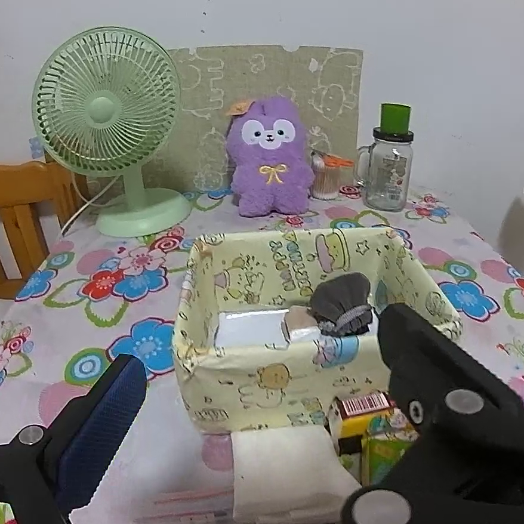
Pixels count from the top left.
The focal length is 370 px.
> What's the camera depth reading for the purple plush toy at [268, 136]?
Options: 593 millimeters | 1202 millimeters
593 millimeters
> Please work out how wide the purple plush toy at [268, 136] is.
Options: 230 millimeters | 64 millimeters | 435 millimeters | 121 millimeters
121 millimeters
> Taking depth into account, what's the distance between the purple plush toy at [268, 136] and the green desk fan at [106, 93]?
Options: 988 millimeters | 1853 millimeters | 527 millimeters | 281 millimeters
281 millimeters
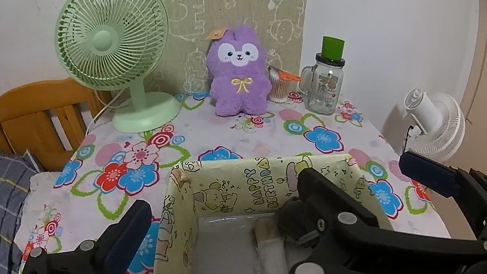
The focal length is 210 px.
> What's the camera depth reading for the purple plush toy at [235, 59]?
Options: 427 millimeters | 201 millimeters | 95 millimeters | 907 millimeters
427 millimeters
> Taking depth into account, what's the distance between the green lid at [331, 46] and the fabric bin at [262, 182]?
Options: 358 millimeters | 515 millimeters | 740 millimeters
358 millimeters
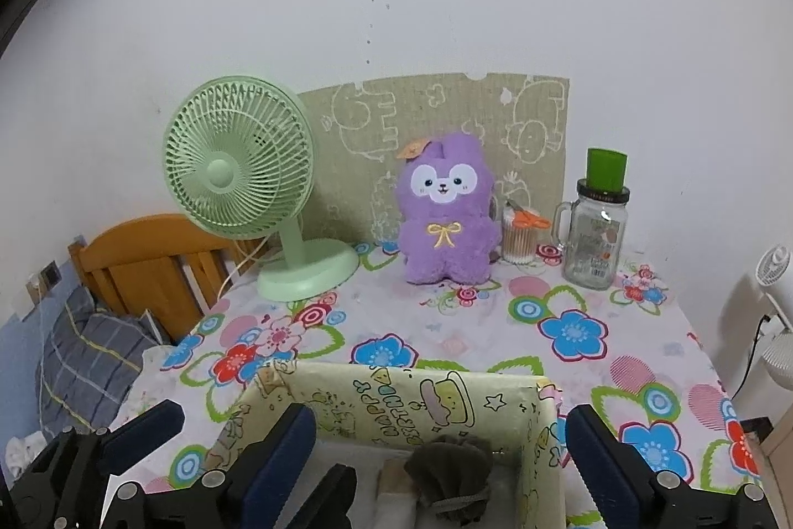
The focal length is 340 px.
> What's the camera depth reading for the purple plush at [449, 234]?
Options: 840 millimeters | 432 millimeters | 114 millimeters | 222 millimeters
432 millimeters
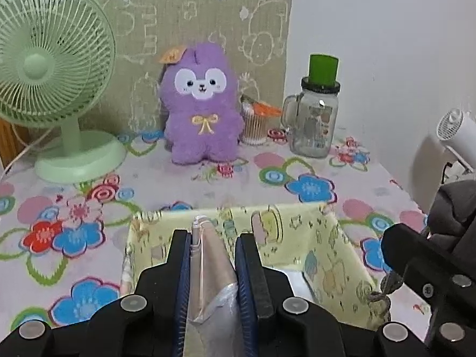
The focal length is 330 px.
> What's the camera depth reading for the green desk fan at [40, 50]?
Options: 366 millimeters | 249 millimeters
366 millimeters
